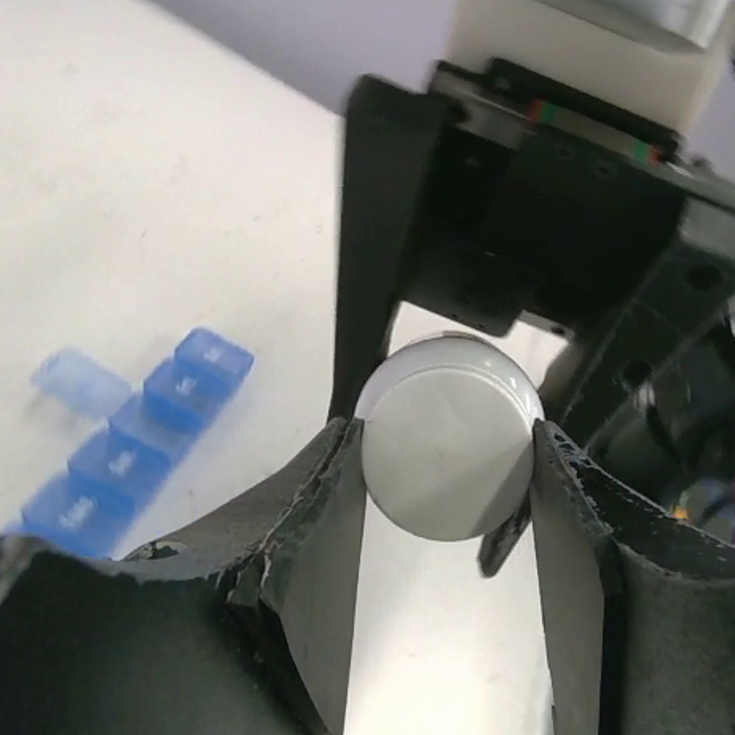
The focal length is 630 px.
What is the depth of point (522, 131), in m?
0.140
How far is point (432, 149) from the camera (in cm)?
13.8
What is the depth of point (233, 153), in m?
0.519
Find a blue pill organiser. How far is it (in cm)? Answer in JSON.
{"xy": [86, 507], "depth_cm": 27.7}
